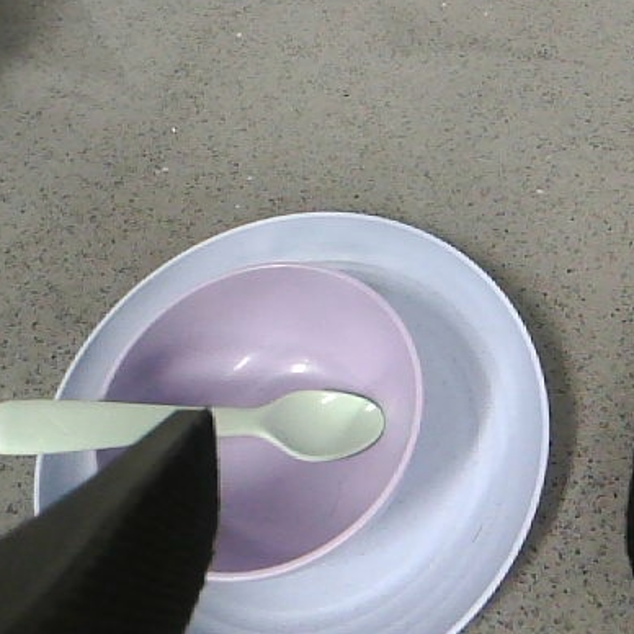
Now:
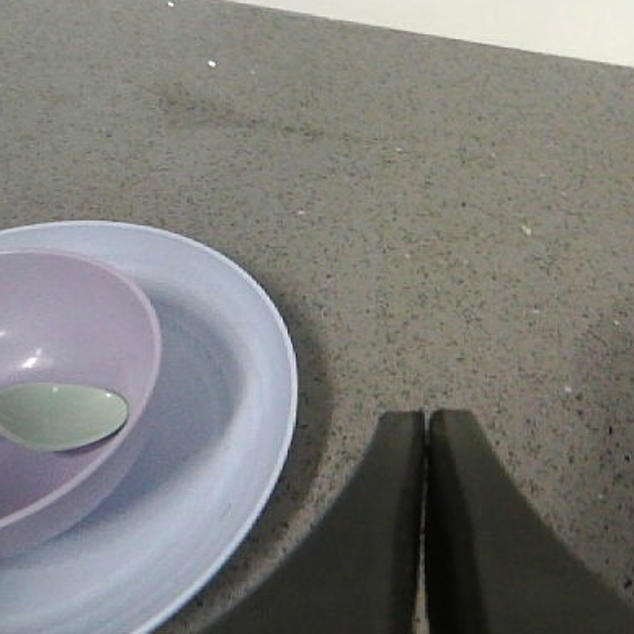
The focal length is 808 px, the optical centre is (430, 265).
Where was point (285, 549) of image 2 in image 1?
[534, 576]
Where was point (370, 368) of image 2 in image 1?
[615, 383]
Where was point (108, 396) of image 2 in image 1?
[367, 407]
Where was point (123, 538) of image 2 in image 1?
[385, 548]
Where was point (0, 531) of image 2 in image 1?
[290, 566]
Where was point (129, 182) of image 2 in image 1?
[368, 150]
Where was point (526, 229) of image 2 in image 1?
out of view
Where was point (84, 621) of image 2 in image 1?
[356, 630]
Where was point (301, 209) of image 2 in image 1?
[540, 188]
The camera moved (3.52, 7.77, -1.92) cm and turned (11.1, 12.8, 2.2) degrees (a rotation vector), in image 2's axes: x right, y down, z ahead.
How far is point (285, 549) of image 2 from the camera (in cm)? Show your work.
Match in image 1: (534, 576)
Lens distortion: small
Without the rotation = (534, 576) rotated by (-11.1, -12.8, -2.2) degrees = (370, 770)
Disparity in y = 770 - 549 = 221 px
Pixels from centre = 770 - 265 = 505 px
Depth = (focal length * move down - pixels from centre * move ahead) / disparity = (808 * 7.77 - 505 * (-1.92)) / 221 = (6278.16 - (-969.6)) / 221 = 7247.76 / 221 = 32.8 cm
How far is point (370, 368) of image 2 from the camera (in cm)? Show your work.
Match in image 1: (615, 383)
Lens distortion: small
Without the rotation = (615, 383) rotated by (-11.1, -12.8, -2.2) degrees = (443, 541)
Disparity in y = 541 - 368 = 173 px
Pixels from centre = 541 - 265 = 276 px
Depth = (focal length * move down - pixels from centre * move ahead) / disparity = (808 * 7.77 - 276 * (-1.92)) / 173 = (6278.16 - (-529.92)) / 173 = 6808.08 / 173 = 39.4 cm
